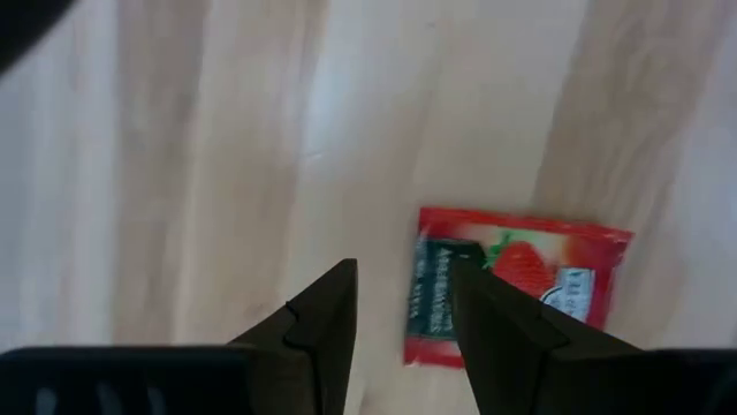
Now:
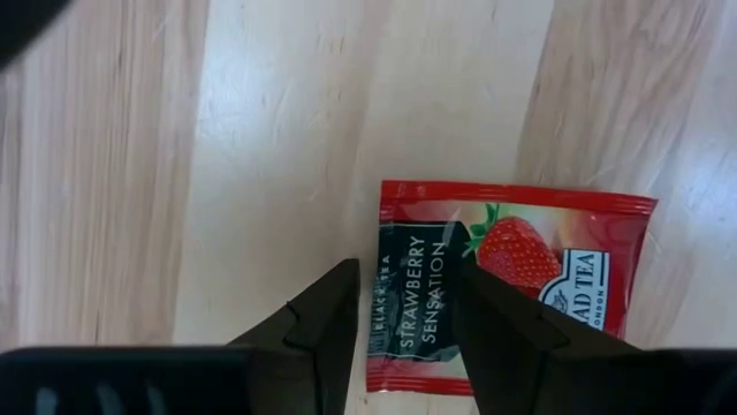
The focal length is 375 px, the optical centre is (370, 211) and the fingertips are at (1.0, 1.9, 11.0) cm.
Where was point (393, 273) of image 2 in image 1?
[426, 276]
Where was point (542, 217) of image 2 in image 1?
[546, 242]
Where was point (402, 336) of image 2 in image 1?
[432, 322]
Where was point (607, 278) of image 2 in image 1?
[592, 289]
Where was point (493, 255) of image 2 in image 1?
[505, 269]
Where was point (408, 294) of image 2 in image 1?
[437, 292]
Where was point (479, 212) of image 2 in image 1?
[495, 236]
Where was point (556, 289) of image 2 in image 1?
[552, 296]
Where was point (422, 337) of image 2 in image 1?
[447, 324]
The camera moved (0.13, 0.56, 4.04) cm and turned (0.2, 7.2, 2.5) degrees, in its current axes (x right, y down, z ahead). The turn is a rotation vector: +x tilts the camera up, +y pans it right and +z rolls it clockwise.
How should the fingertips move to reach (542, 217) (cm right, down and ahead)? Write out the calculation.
Same point in image 1: (546, 242)
Lens distortion: small
Without the rotation = (546, 242) rotated by (-0.2, -7.2, -2.5) degrees = (493, 235)
Parallax in x = 493 - 542 = -49 px
Pixels from centre = 493 - 370 = 123 px
Depth = (focal length · move right - pixels from centre · move ahead) / parallax = (375 · 0.13 - 123 · 4.04) / (-49) = (48.75 - 496.92) / (-49) = -448.17 / (-49) = 9.1 cm
Right of the camera = (x - centre x) · depth / focal length = (542 - 370) · 9.1 / 375 = 4.2 cm
Down from the camera = (y - centre y) · depth / focal length = (217 - 211) · 9.1 / 375 = 0.1 cm
From the fingertips = (right, down, depth) - fingertips = (4.2, 0.1, 9.1) - (1.0, 1.9, 11.0) = (3.2, -1.8, -1.9) cm
Between the fingers? no
